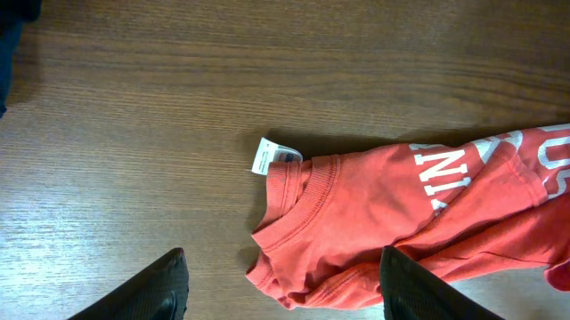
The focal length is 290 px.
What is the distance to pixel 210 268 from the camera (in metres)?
0.26

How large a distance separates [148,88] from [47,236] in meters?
0.15

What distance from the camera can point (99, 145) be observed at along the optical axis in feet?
0.72

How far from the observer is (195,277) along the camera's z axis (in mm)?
264

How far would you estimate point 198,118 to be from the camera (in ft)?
0.73

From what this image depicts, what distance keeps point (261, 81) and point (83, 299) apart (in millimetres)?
248

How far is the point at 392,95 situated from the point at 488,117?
9.6cm

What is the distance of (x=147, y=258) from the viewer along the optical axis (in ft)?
0.83

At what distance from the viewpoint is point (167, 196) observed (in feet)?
0.78

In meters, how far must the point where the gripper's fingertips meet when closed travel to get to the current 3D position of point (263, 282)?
0.18

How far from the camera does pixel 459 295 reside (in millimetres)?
62

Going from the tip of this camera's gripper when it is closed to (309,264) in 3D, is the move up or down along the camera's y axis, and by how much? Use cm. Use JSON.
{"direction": "down", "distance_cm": 5.6}

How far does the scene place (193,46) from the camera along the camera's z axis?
0.21 meters

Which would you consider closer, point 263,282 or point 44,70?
point 44,70

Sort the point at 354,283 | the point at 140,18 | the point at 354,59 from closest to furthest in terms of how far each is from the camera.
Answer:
the point at 140,18 → the point at 354,59 → the point at 354,283

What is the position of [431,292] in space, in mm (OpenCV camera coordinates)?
(32, 30, 64)

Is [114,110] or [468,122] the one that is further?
[468,122]

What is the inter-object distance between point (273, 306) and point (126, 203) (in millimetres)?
169

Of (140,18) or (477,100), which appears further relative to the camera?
(477,100)

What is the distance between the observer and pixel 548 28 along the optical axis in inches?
9.37

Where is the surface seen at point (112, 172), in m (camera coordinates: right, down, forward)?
(-0.136, 0.009, 0.226)

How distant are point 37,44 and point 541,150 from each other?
0.41 meters

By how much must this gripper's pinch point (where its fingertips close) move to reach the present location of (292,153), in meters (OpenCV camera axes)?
(0.006, -0.039, 0.132)

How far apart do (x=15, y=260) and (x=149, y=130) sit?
15.9 cm

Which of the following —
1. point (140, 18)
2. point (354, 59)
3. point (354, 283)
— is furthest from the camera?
point (354, 283)

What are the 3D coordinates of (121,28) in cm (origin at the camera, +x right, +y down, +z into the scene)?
(-11.3, -9.2, 19.8)

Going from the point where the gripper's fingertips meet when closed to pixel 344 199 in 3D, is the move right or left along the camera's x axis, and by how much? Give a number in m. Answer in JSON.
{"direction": "right", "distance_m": 0.048}
